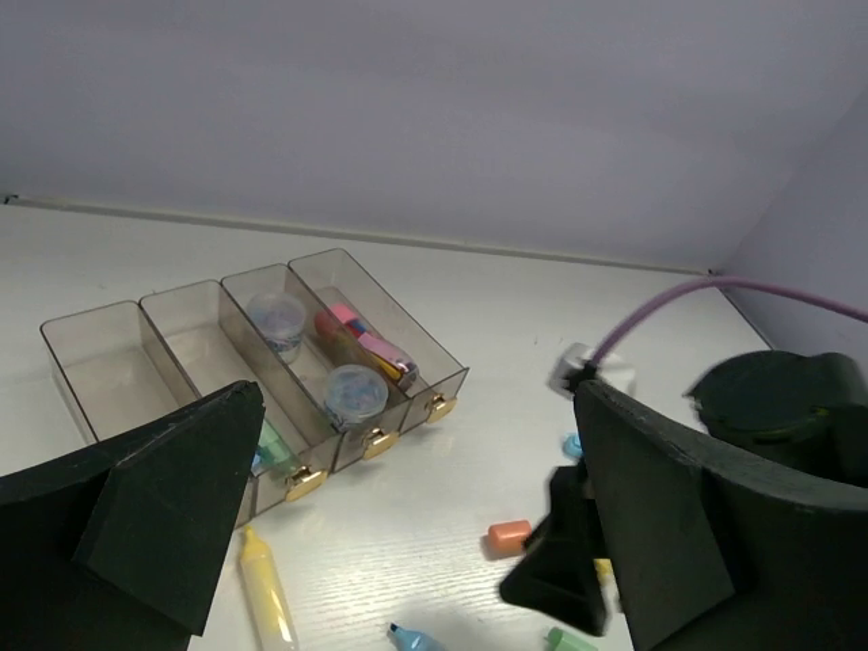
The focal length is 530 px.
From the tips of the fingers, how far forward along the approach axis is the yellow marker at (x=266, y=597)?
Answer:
1.2cm
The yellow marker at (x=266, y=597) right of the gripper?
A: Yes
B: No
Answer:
B
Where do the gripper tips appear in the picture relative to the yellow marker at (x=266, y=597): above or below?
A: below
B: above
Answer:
B
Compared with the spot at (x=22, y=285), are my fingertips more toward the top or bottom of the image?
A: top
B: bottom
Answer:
B
